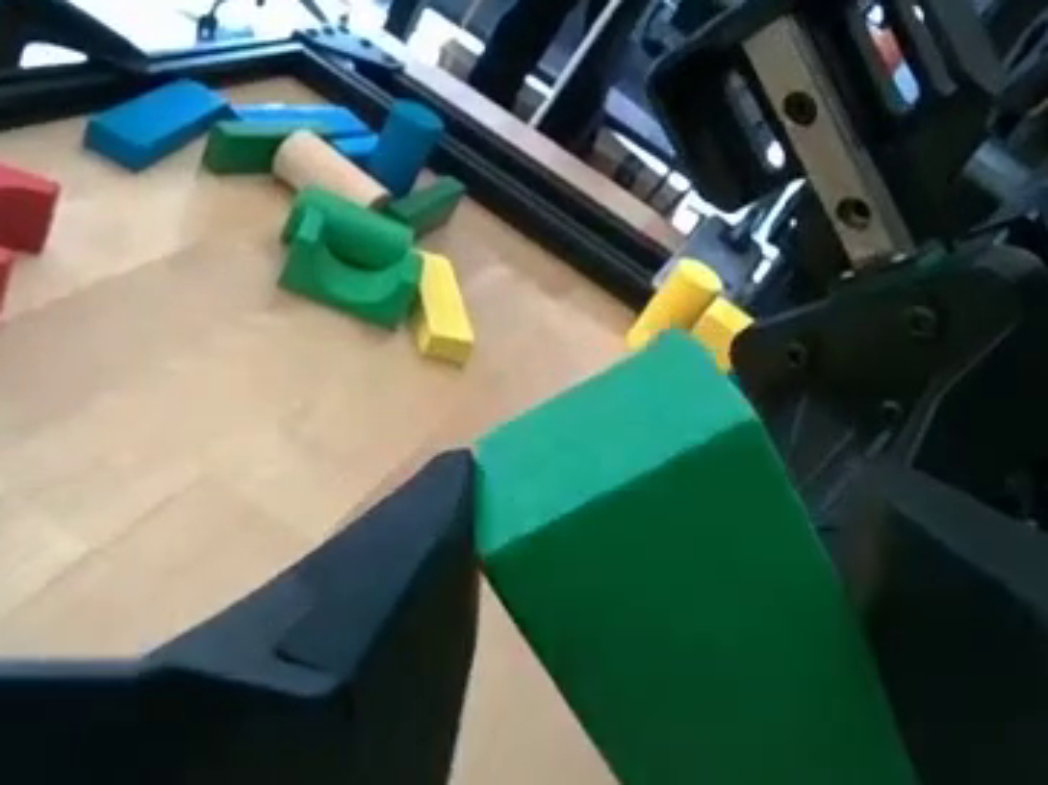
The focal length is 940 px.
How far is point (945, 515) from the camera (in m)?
0.084
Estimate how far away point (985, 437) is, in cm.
14.6
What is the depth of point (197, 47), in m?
0.536
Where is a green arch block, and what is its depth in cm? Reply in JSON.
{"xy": [671, 593], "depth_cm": 9.0}
